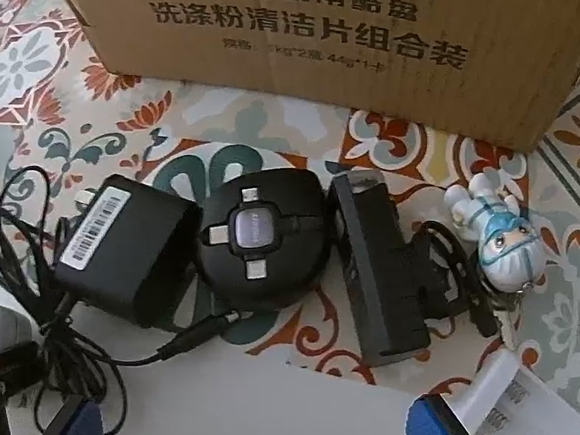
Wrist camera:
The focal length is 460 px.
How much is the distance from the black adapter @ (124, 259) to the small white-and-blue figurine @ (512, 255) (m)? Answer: 0.142 m.
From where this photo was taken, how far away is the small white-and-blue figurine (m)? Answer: 0.145 m.
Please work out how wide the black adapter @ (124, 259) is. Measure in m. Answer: 0.050 m.
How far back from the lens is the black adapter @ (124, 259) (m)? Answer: 0.166 m.
